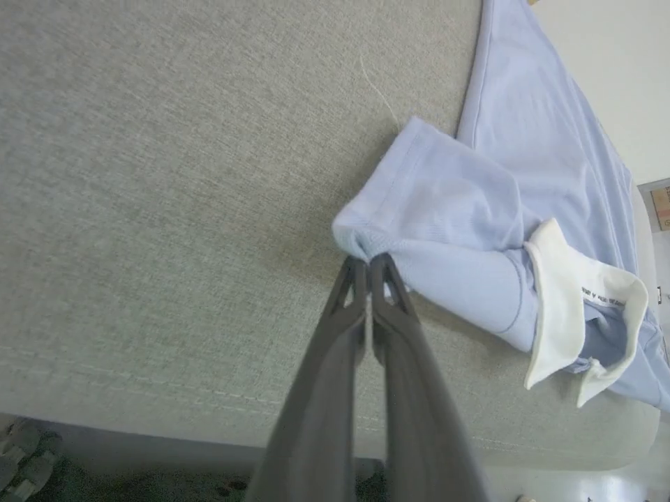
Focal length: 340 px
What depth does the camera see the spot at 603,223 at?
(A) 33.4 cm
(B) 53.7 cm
(A)
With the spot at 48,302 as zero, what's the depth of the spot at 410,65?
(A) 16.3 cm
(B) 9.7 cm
(B)
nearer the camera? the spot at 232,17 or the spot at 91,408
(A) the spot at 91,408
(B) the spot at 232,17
(A)
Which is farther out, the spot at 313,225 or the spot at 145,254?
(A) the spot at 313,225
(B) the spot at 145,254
(A)
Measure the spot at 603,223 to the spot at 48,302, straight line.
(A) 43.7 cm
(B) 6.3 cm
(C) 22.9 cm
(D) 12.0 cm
(A)
